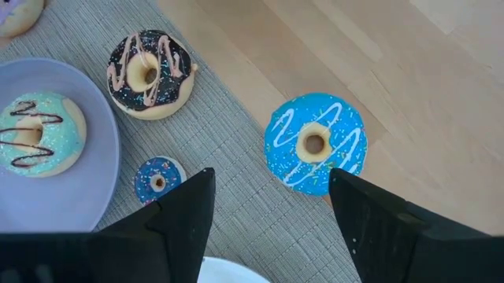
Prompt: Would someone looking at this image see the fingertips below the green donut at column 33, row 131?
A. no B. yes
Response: B. yes

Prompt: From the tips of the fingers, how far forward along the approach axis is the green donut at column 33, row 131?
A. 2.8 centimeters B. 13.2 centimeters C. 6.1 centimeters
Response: B. 13.2 centimeters

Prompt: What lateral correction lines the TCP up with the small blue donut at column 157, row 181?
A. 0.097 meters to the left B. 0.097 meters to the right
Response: A. 0.097 meters to the left

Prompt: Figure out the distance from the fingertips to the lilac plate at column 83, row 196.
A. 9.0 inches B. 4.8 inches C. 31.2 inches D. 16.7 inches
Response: A. 9.0 inches

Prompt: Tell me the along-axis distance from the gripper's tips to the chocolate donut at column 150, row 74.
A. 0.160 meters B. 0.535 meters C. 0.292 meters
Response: A. 0.160 meters

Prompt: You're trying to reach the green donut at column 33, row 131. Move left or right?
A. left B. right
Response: A. left

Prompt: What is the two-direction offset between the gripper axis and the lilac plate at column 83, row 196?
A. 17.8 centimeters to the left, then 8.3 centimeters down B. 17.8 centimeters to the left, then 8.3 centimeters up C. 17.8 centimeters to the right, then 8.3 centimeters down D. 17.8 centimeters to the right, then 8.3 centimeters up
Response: A. 17.8 centimeters to the left, then 8.3 centimeters down

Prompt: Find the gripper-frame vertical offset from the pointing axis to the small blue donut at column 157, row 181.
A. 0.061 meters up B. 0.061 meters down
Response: B. 0.061 meters down

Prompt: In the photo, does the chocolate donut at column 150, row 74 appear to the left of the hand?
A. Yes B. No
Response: A. Yes

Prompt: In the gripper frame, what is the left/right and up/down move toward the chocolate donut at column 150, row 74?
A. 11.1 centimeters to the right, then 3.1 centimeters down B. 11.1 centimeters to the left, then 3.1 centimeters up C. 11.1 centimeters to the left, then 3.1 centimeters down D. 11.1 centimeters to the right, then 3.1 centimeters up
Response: B. 11.1 centimeters to the left, then 3.1 centimeters up

